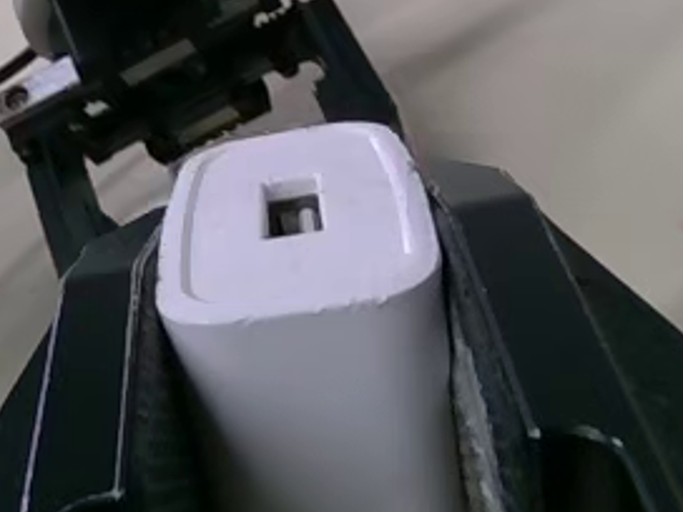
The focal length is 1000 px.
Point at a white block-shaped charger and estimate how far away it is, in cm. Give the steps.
Position in the image: (315, 327)
Opposite edges: (209, 421), (448, 384)
Apparent size = sqrt((448 - 209)^2 + (421 - 384)^2) = 242 px
Physical size ≈ 1.8 cm
Depth = focal length * physical size / apparent size = 1000 * 1.8 / 242 = 7.4 cm
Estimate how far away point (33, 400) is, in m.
0.067
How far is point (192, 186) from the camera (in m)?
0.091
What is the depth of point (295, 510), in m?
0.077
